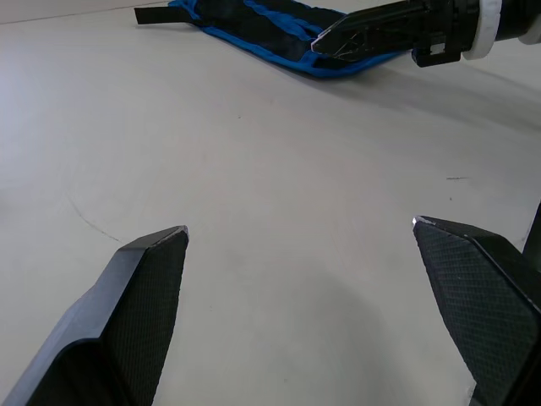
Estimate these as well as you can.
> The spot at 244,110 is how far from the camera?
21.3 centimetres
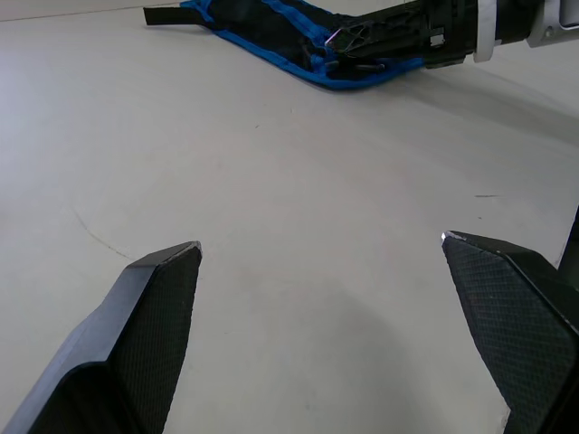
> The spot at 60,299 is how far from the camera?
11.3 centimetres
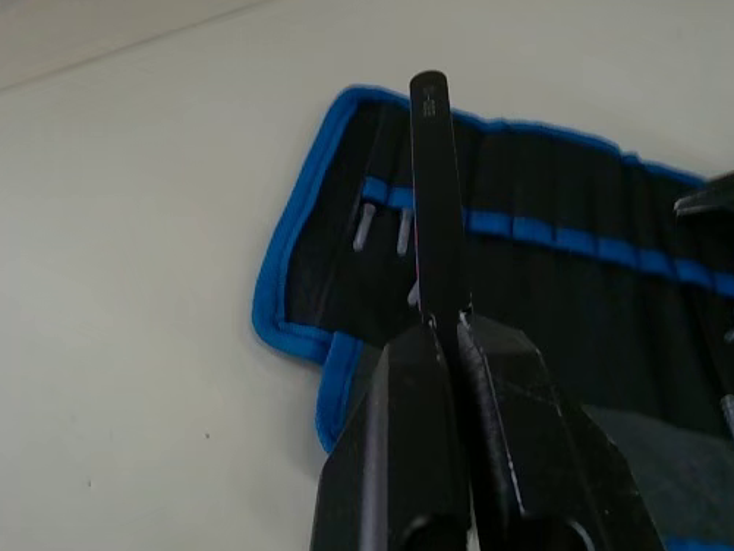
> The spot at 100,34 is how far from the camera?
28.1 centimetres
